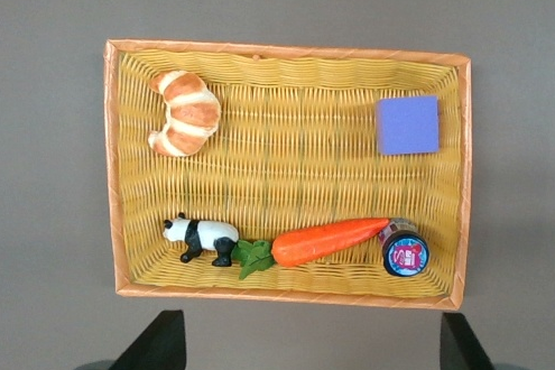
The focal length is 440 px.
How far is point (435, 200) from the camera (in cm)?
51.9
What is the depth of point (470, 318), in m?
0.558
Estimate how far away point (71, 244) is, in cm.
54.2
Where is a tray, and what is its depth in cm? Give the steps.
Pixel: (304, 158)
Opposite edges: (106, 167), (472, 181)
Span in the image = √((472 − 106)² + (181 − 167)²) = 366 px
Physical span ≈ 39.9 cm
Depth = focal length × physical span / span in the image = 440 × 39.9 / 366 = 48.0 cm
